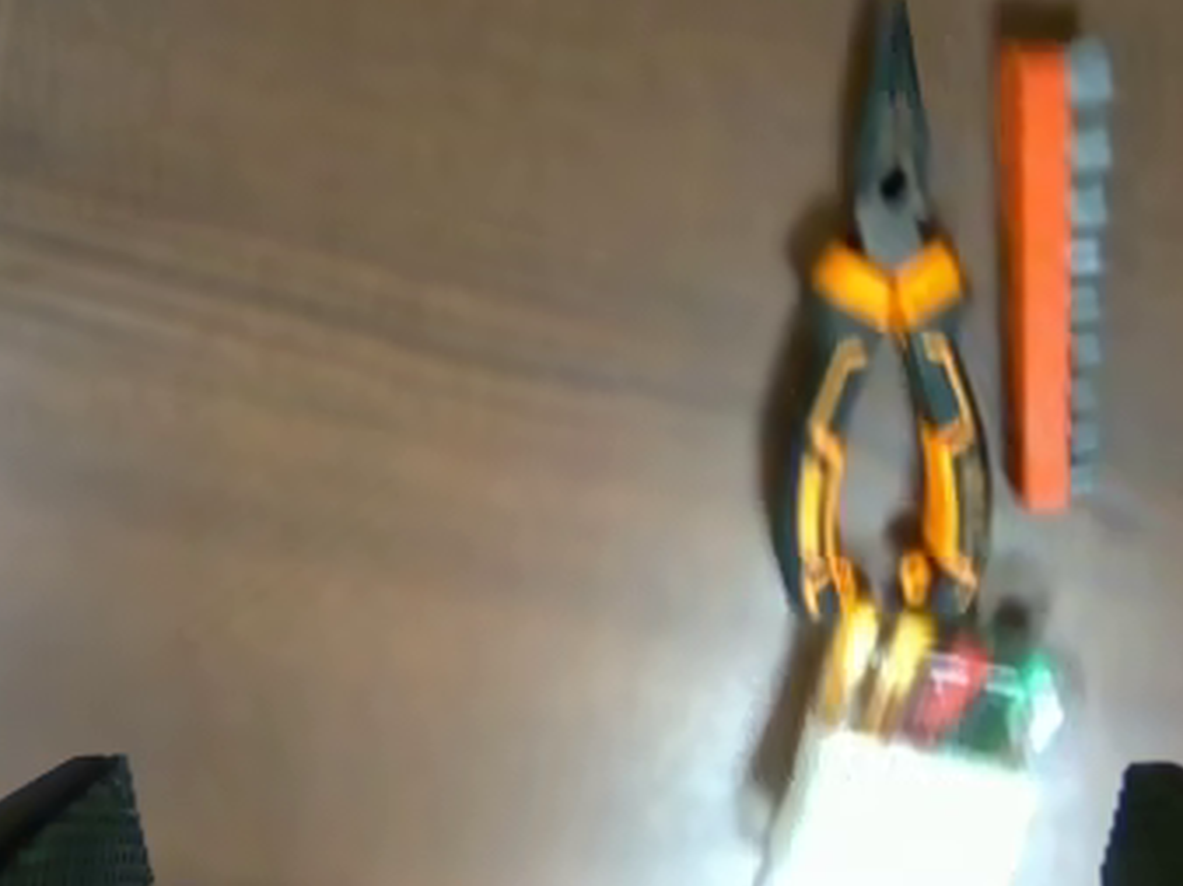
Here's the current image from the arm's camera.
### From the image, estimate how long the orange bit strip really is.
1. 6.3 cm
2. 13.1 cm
2

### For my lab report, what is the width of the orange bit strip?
2.5 cm.

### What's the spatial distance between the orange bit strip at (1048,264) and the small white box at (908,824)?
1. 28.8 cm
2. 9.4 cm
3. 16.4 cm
3

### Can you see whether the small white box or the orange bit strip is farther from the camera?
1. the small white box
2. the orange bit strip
1

